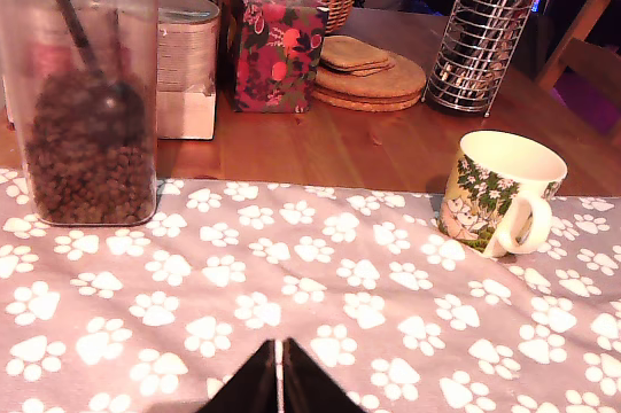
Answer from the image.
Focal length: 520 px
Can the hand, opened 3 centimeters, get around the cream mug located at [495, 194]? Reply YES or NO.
NO
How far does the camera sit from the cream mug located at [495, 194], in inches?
About 15.8 inches
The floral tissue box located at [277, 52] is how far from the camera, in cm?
About 57.5 centimeters
